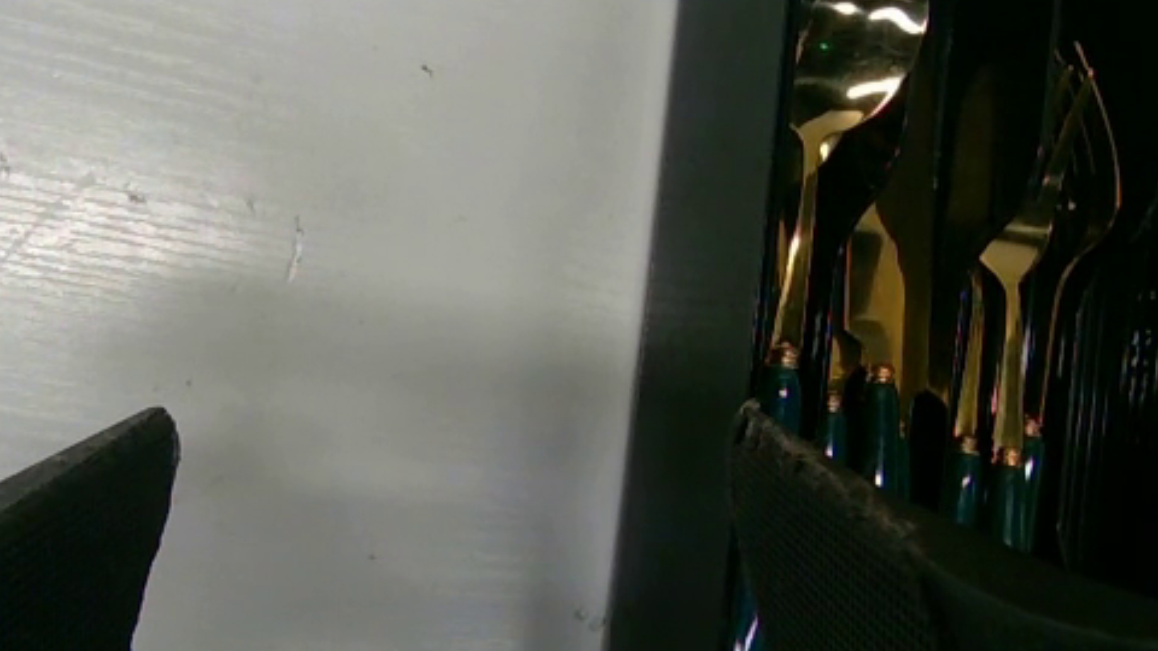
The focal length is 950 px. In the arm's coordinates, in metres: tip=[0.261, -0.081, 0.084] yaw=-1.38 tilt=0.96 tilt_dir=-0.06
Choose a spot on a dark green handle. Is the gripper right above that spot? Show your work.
Dark green handle: pixel (963, 466)
Going straight down, the gripper lands at: (353, 401)
Gap right in the picture ≈ 0.163 m
Gap up in the picture ≈ -0.019 m
Picture right, in the arm's axes = (cos(yaw), sin(yaw)) = (cos(-1.38), sin(-1.38)) = (0.190, -0.982)
Picture up, in the arm's axes = (-sin(yaw), cos(yaw)) = (0.982, 0.190)
Move = gap right × picture right + gap up × picture up = 0.163 × (0.190, -0.982) + (-0.019) × (0.982, 0.190) = (0.012, -0.164) m
Goal = tip + move = (0.261, -0.081) + (0.012, -0.164) = (0.273, -0.245) m
Length of the move = √(0.012² + (-0.164)²) = 0.164 m
Lined up (within 0.02 m)? 0.164 ≥ 0.02, so no
